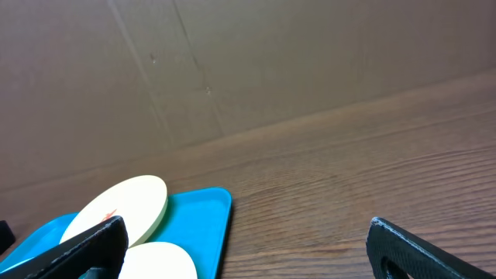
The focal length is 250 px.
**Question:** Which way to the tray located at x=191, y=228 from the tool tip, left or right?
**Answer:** left

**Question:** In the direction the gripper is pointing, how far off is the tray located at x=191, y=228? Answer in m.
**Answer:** approximately 0.216 m

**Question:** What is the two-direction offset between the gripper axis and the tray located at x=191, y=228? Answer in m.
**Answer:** left 0.083 m / down 0.210 m

